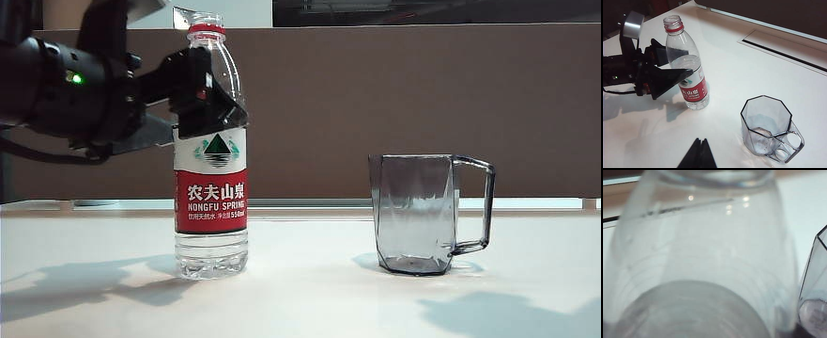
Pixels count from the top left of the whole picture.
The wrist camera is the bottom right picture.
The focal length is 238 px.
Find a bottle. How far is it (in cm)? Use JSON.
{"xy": [701, 252], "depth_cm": 35.7}
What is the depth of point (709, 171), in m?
0.564
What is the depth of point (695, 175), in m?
0.544
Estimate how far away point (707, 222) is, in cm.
41.7
